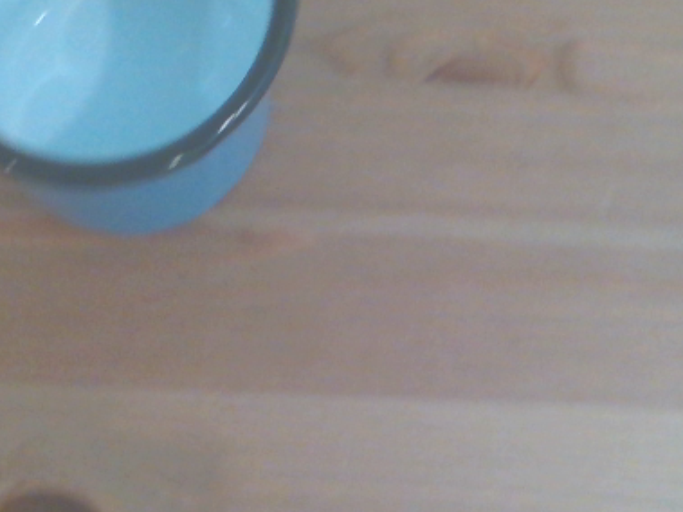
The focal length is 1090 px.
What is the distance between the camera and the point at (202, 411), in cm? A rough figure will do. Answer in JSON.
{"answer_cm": 31}
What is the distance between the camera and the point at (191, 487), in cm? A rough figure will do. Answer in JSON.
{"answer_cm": 30}
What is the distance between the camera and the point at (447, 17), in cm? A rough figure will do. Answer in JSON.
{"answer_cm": 34}
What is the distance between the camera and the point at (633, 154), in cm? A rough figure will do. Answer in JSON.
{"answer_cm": 33}
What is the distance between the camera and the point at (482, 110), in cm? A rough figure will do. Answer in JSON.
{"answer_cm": 33}
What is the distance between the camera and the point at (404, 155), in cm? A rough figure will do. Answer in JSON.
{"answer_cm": 33}
